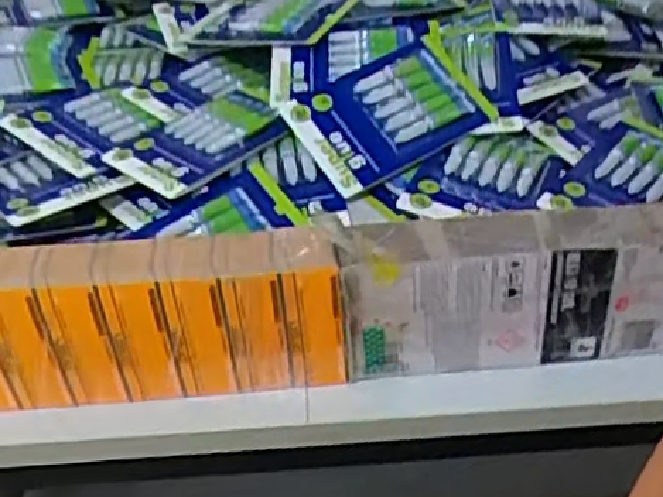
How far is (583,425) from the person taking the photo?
609mm

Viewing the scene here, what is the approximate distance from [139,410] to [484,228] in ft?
0.905

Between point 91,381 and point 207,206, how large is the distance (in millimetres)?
181

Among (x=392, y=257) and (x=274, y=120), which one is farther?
(x=274, y=120)

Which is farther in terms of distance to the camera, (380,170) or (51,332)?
(380,170)

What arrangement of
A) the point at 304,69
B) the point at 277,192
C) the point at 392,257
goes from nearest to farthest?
the point at 392,257
the point at 277,192
the point at 304,69

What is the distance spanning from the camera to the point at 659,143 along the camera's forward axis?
2.501 feet

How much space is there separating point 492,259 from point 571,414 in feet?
0.438

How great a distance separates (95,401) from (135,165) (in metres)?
0.236

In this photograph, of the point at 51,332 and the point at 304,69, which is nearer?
the point at 51,332

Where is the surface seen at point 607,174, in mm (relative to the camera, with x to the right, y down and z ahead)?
(241, -65, 742)

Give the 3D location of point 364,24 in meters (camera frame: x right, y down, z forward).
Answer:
(0.033, -0.225, 0.861)

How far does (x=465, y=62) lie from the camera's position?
82.9cm

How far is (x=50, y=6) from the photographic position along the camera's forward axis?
1112mm

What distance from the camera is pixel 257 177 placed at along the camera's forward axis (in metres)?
0.756

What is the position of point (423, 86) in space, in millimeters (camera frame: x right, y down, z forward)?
(85, -149, 788)

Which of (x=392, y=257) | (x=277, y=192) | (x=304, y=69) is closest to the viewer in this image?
(x=392, y=257)

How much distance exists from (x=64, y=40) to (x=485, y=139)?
20.81 inches

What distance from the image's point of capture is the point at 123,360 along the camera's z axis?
59.9cm

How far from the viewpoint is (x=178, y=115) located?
32.82 inches

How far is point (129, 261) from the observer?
0.555 metres

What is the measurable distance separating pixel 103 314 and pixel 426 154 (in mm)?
322

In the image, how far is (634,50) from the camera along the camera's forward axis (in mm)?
925
